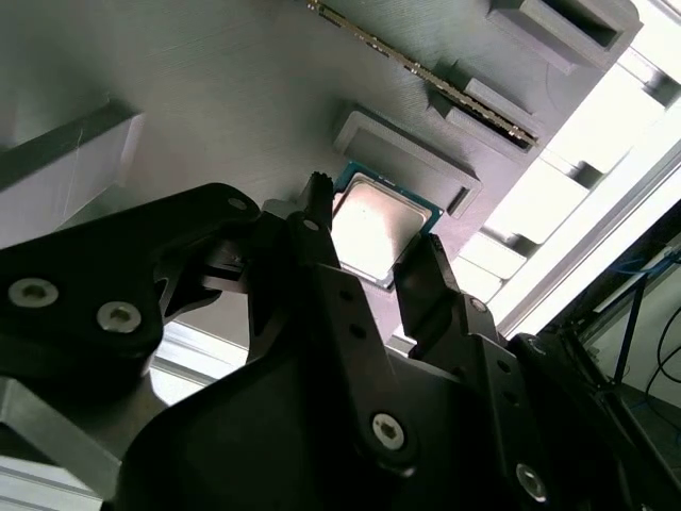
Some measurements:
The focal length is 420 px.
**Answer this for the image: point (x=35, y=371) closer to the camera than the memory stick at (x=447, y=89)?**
Yes

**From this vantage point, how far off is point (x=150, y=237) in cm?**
8.6 centimetres

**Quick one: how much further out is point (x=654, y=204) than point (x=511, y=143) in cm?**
4.5 centimetres

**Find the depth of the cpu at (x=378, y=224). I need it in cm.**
14.6 centimetres

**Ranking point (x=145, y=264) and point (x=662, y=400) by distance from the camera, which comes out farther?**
Point (x=662, y=400)

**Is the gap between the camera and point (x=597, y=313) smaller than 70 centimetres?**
No

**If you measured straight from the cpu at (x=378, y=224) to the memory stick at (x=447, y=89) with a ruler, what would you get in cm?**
4.8 centimetres

